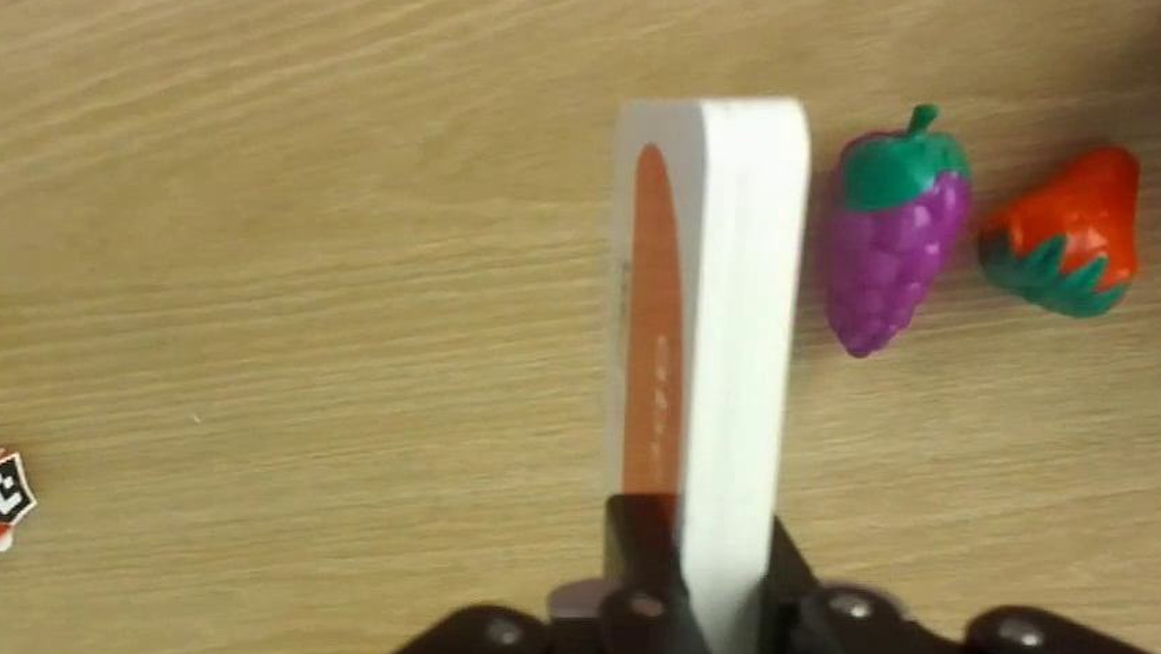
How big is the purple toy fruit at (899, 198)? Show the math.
Physical size ≈ 8.2 cm
Edges: (861, 356), (922, 106)
Size in pixels = √((922 - 861)² + (356 - 106)²) = 257 px
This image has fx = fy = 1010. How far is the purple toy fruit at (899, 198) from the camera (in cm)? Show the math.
Distance = focal length × physical size / size in pixels = 1010 × 8.2 / 257 = 32.2 cm
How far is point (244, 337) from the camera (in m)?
0.41
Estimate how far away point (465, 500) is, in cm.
43.2
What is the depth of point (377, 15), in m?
0.34
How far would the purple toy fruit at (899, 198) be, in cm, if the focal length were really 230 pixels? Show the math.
Distance = focal length × physical size / size in pixels = 230 × 8.2 / 257 = 7.3 cm
